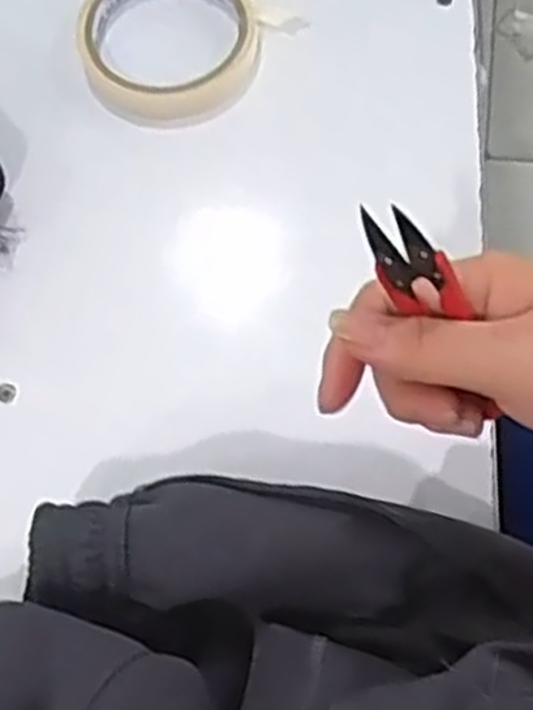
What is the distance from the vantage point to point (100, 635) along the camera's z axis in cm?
31.9

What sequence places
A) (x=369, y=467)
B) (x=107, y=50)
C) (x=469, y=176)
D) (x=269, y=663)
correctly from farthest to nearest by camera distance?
(x=107, y=50), (x=469, y=176), (x=369, y=467), (x=269, y=663)

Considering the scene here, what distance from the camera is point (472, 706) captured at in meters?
0.27

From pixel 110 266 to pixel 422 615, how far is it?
0.22 metres

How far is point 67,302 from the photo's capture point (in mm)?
447

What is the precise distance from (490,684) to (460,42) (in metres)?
0.34

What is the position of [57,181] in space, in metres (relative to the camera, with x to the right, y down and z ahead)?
(-0.101, -0.084, 0.475)

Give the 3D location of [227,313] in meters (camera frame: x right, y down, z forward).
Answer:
(-0.018, -0.019, 0.445)

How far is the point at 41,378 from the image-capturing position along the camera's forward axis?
0.43m

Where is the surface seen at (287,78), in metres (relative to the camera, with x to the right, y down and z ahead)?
(0.011, -0.142, 0.501)

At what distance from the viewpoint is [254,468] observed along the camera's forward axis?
1.332 ft

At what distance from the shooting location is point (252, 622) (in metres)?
0.36

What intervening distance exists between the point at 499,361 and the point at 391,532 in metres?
0.09

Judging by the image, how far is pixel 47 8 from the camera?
0.90m

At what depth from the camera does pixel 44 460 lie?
1.361 feet

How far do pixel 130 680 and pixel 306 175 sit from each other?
10.55 inches

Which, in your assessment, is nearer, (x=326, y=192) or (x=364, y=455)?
(x=364, y=455)

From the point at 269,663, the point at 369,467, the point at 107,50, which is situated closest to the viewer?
the point at 269,663

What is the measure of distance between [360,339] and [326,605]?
0.12 metres

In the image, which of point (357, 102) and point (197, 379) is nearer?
point (197, 379)

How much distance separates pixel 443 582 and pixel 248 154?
24.6cm

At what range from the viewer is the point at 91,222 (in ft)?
1.53
